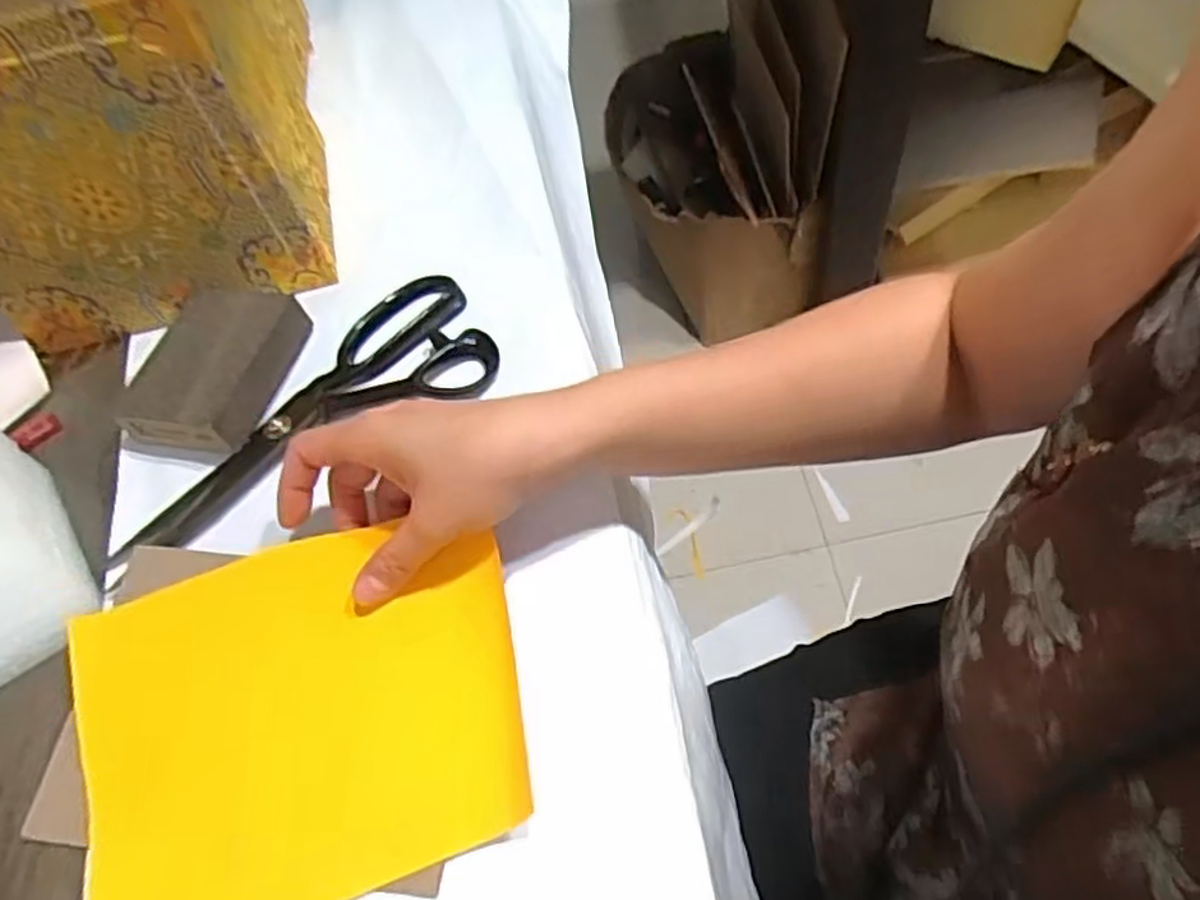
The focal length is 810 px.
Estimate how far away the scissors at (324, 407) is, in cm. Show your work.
Opposite edges: (107, 560), (500, 359)
True size across the view ≈ 25.1 cm
Size in pixels = √((500 − 107)² + (560 − 359)²) = 441 px
Distance from the camera = focal length × true size ÷ size in pixels = 810 × 25.1 ÷ 441 = 46.1 cm
